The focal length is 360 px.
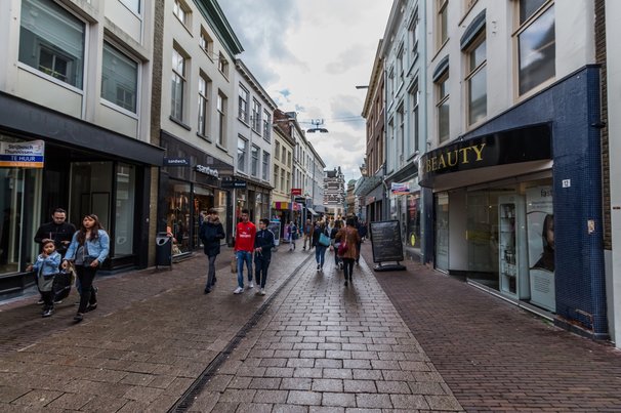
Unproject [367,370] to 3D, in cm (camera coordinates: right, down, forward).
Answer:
(61, 176, 383)

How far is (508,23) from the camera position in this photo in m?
7.34

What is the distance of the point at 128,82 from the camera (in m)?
10.6

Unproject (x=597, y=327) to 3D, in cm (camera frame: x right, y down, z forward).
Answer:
(386, 162, 480)

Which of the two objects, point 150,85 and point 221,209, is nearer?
point 150,85

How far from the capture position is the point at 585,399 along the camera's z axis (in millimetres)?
3258

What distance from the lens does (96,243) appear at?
563cm

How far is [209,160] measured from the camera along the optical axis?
1625 centimetres

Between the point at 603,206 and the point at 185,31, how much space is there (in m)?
14.3

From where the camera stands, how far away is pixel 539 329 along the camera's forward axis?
17.6 ft

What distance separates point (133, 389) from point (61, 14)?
28.3ft

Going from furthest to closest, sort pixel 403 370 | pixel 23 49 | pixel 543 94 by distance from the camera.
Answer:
pixel 23 49 > pixel 543 94 > pixel 403 370

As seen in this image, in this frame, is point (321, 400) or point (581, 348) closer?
point (321, 400)

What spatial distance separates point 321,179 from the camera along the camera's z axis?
6575 centimetres

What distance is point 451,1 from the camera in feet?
34.6

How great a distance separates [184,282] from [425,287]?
590 cm

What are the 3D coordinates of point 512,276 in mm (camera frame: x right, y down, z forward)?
(4102, 1412, 7254)

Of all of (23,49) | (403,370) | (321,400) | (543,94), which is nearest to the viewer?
(321,400)

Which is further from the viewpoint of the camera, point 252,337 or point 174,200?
point 174,200

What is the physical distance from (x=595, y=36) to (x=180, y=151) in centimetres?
1207

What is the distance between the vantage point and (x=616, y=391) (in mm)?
3396

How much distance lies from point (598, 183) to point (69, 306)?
8552 mm

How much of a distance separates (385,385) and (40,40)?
30.3 ft
